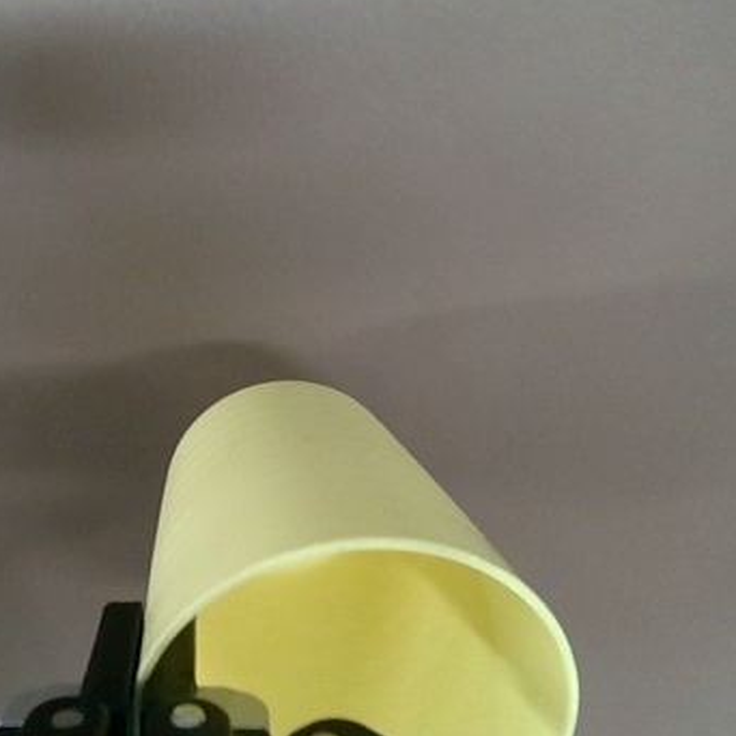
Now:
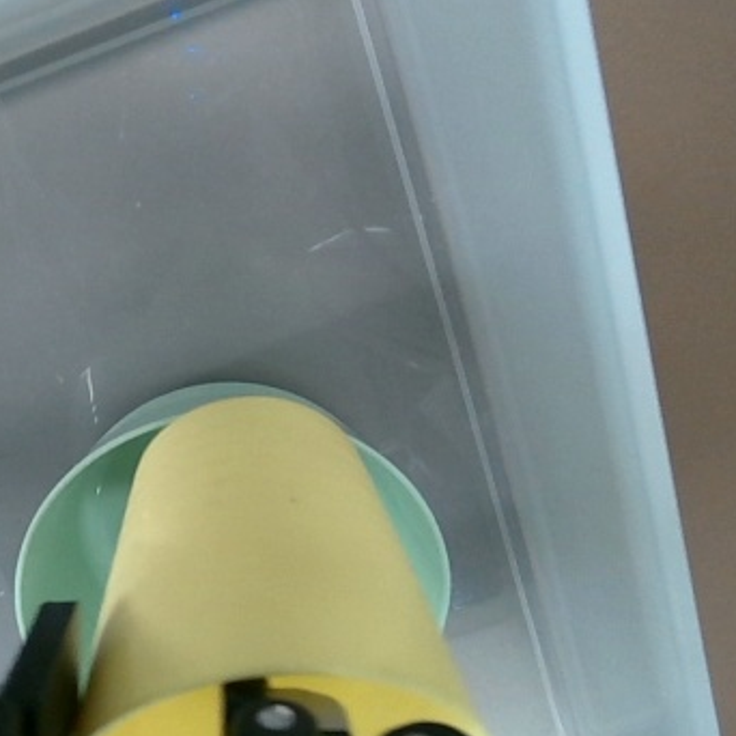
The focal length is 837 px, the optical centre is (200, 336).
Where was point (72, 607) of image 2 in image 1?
on the gripper
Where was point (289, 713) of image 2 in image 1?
on the gripper
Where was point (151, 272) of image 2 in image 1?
out of view
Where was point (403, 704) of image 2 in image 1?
moved
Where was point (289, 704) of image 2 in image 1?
on the gripper
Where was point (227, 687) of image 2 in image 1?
on the gripper
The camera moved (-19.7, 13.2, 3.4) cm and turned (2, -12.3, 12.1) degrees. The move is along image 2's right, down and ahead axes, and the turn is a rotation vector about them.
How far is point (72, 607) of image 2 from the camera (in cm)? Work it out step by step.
In image 1: it moves with the camera, so can't triangulate
Depth by eye ~ 16.2 cm
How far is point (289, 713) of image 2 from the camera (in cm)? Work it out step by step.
In image 1: it moves with the camera, so can't triangulate
Depth by eye ~ 11.8 cm
